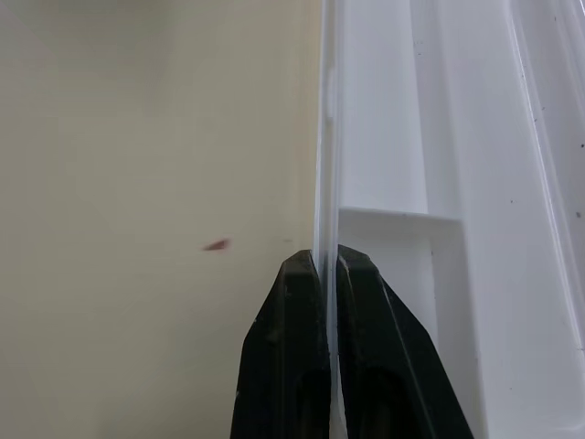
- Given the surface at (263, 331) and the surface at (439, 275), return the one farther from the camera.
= surface at (439, 275)
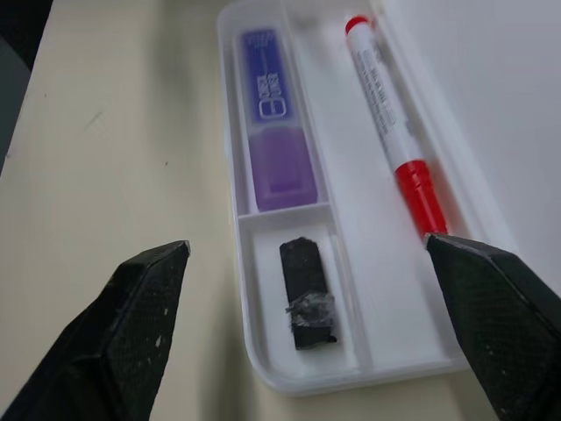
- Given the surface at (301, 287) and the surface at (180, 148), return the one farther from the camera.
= surface at (180, 148)
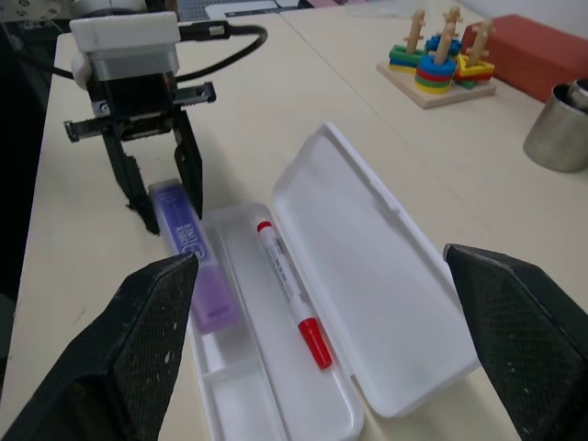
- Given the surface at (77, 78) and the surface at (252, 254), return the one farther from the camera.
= surface at (252, 254)
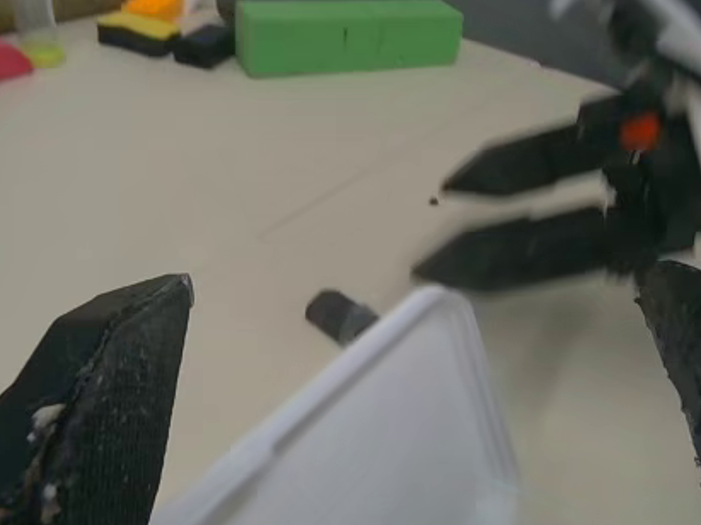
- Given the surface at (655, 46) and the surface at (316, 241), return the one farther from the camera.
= surface at (316, 241)
